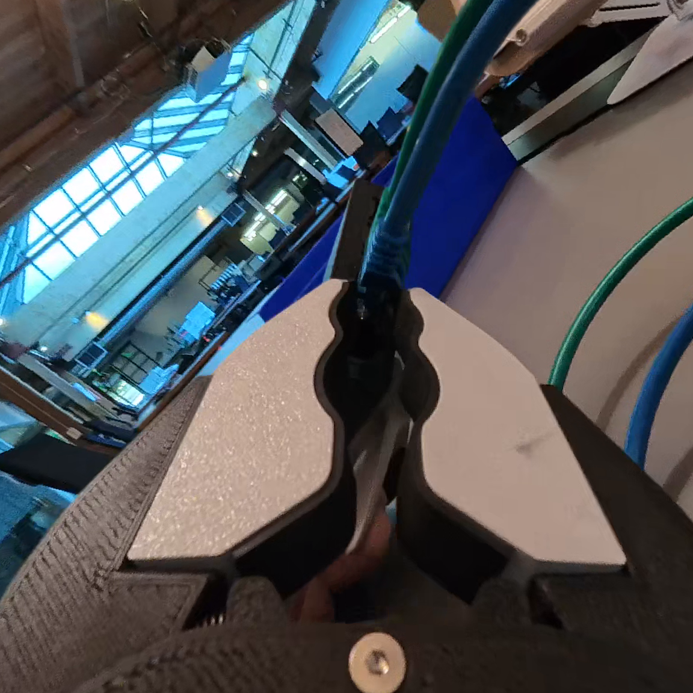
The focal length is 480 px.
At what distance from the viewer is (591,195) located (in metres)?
0.326

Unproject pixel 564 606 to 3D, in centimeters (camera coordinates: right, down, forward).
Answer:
(2.7, 3.2, 5.9)

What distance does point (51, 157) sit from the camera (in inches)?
196.21

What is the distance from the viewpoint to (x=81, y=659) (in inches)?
2.26

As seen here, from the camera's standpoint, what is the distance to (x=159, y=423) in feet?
0.286

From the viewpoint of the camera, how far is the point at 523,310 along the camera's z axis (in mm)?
291

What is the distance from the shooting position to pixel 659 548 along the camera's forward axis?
0.064 meters

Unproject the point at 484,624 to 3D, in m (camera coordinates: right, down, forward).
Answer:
(0.016, 0.032, 0.057)

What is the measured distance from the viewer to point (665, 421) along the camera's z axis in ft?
0.521

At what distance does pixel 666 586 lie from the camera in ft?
0.196

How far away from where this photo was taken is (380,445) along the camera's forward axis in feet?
0.566
